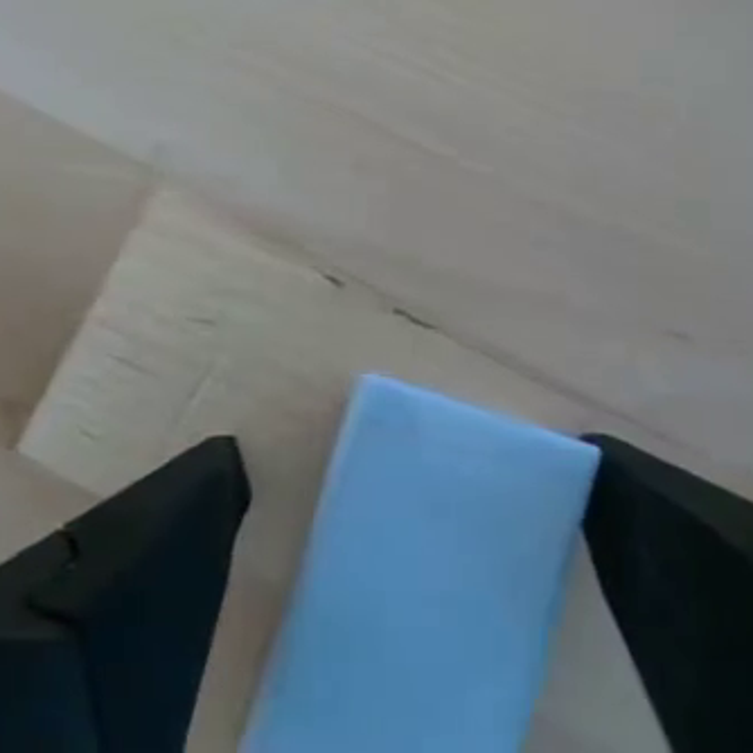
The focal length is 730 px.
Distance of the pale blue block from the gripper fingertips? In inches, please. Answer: ~0.8 inches
